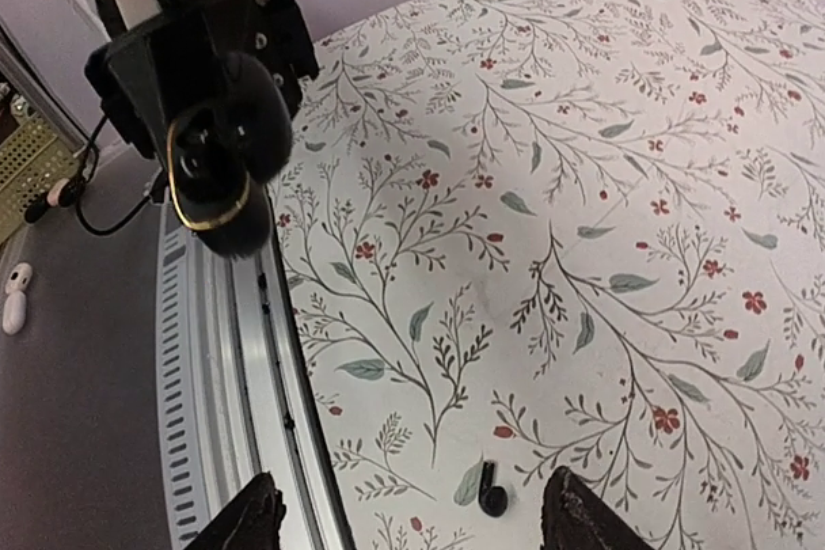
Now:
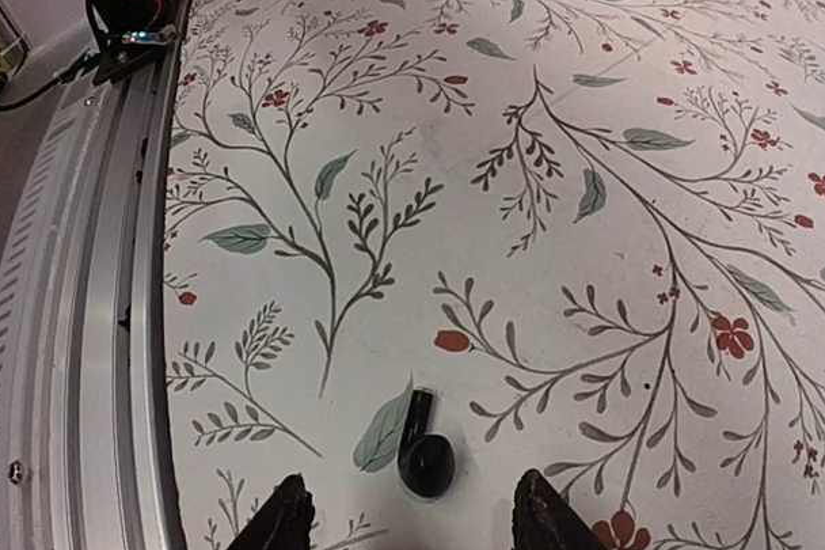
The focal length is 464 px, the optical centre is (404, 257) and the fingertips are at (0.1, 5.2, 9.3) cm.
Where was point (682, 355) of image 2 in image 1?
[633, 433]
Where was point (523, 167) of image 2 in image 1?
[542, 314]
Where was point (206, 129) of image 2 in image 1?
[315, 275]
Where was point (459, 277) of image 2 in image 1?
[505, 393]
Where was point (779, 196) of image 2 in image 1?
[715, 316]
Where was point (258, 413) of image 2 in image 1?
[396, 479]
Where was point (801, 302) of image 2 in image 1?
[717, 394]
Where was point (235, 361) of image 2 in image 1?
[377, 450]
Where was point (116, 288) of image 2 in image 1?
[275, 400]
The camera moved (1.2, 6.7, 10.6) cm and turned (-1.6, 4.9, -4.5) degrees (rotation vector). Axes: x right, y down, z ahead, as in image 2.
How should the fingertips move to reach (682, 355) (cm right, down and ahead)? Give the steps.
Same point in image 1: (633, 433)
Lens distortion: too large to triangulate
Depth ≈ 12.1 cm
Right of the camera ≈ 8.4 cm
Down from the camera ≈ 3.0 cm
From the fingertips = (right, down, depth) - fingertips = (8.4, 3.0, 12.1) - (0.1, 5.2, 9.3) = (8.3, -2.2, 2.8) cm
Would the fingertips close on that exact spot? no
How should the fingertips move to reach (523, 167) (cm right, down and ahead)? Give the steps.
Same point in image 1: (542, 314)
Lens distortion: small
With the camera's turn undone = (542, 314) rotated by (1.6, -4.9, 4.5) degrees = (495, 309)
Disparity in y = 309 - 167 = 142 px
Pixels from centre = 309 - 257 = 52 px
Depth = (focal length * move down - pixels from centre * move ahead) / disparity = (464 * 6.7 - 52 * 10.6) / 142 = (3108.8 - 551.2) / 142 = 2557.6 / 142 = 18.0 cm
Right of the camera = (x - centre x) * depth / focal length = (523 - 404) * 18.0 / 464 = 4.6 cm
Down from the camera = (y - centre y) * depth / focal length = (167 - 257) * 18.0 / 464 = -3.5 cm
From the fingertips = (right, down, depth) - fingertips = (4.6, -3.5, 18.0) - (0.1, 5.2, 9.3) = (4.5, -8.7, 8.7) cm
Would the fingertips close on that exact spot? no
